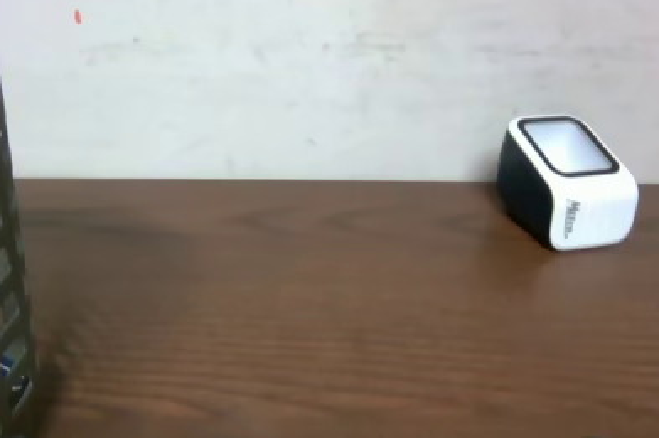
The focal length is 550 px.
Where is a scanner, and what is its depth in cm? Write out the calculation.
Location: (568, 181)
Edges: (496, 182), (636, 182)
Size in the image = 636 - 496 = 140 px
True size ≈ 11.9 cm
Depth = focal length · true size / size in the image = 550 · 11.9 / 140 = 46.8 cm
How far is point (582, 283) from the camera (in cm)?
43.6
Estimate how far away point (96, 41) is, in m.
0.529
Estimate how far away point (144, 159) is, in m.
0.593
